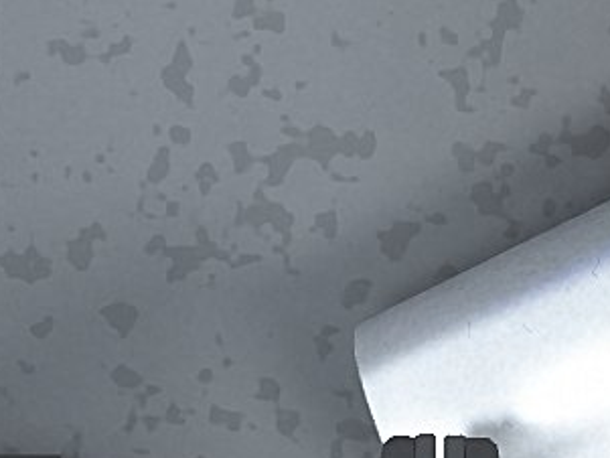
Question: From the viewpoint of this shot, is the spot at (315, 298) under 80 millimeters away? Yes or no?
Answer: no

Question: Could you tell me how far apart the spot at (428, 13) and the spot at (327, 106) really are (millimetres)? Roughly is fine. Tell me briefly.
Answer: approx 17 millimeters

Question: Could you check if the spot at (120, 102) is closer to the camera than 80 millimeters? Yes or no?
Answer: no

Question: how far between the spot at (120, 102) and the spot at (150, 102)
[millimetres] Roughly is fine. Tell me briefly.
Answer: Best guess: 4 millimeters.

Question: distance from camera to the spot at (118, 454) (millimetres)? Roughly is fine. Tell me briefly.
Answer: The depth is 166 millimeters.

